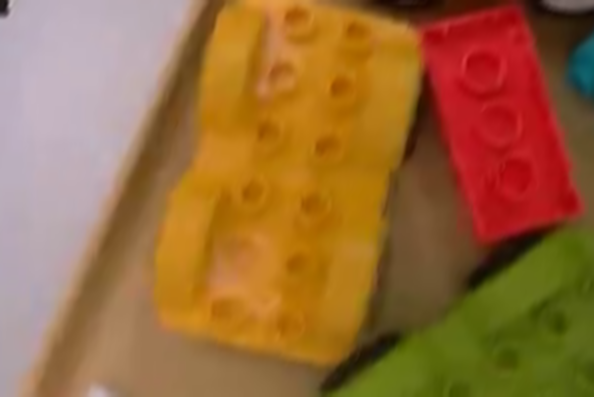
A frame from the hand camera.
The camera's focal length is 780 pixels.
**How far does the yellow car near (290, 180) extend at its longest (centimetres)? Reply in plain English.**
Maybe 9.5 centimetres.

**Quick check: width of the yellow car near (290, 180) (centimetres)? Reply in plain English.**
My estimate is 5.3 centimetres.

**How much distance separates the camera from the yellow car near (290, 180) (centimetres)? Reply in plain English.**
That's 20.7 centimetres.

